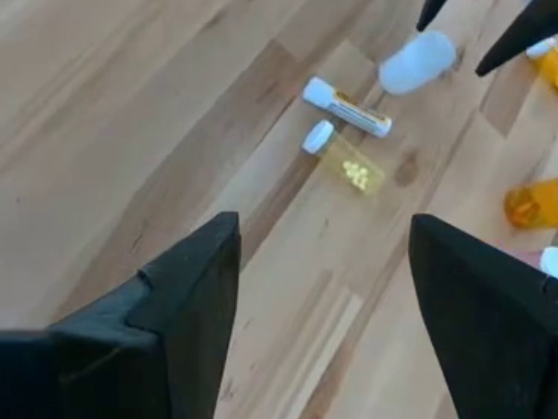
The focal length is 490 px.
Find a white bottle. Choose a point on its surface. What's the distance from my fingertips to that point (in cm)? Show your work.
Where the fingertips would meet: pixel (334, 237), depth ≈ 11.0 cm
White bottle: pixel (425, 59), depth ≈ 36.6 cm
Ahead = object depth - fingertip depth = 36.6 - 11.0 = 25.6 cm
Right of the fingertips ≈ 9.2 cm
Down from the fingertips ≈ -8.9 cm
Straight-line distance = √(ahead² + right² + down²) = √(25.6² + 9.2² + (-8.9)²) = 28.6 cm
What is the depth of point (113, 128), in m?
0.32
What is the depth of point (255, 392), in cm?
31.4
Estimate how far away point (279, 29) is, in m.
0.39
